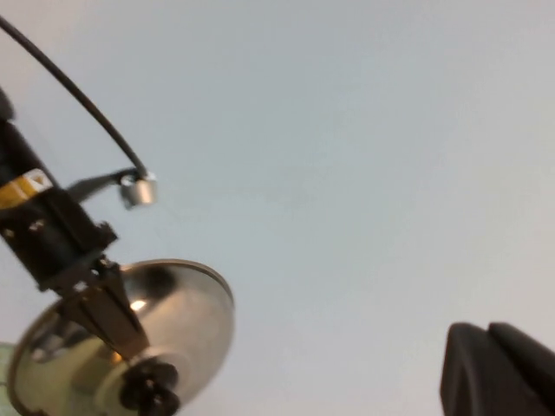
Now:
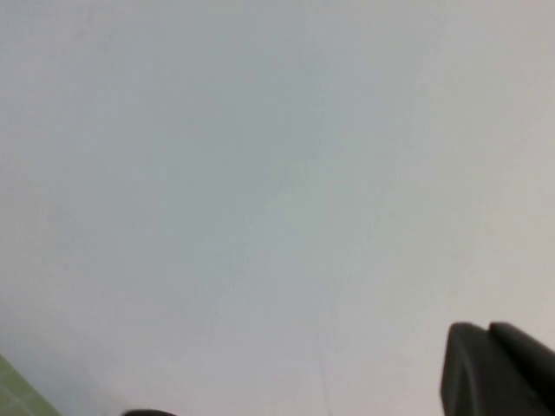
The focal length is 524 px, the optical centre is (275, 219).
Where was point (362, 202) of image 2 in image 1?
hidden
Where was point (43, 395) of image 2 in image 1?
out of view
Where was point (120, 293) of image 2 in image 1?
out of view
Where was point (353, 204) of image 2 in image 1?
hidden
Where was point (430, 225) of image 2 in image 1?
out of view
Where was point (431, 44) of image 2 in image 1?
out of view
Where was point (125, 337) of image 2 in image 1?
out of view
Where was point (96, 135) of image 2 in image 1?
[281, 288]
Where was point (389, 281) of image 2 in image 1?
out of view
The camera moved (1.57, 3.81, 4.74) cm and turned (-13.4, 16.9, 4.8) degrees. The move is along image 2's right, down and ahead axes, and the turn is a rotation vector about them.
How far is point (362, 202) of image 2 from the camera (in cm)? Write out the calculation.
Match in image 1: hidden, so can't triangulate
Estimated depth: about 55.6 cm
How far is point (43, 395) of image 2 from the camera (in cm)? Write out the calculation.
Match in image 1: out of view, so can't triangulate
Estimated depth: about 69.8 cm
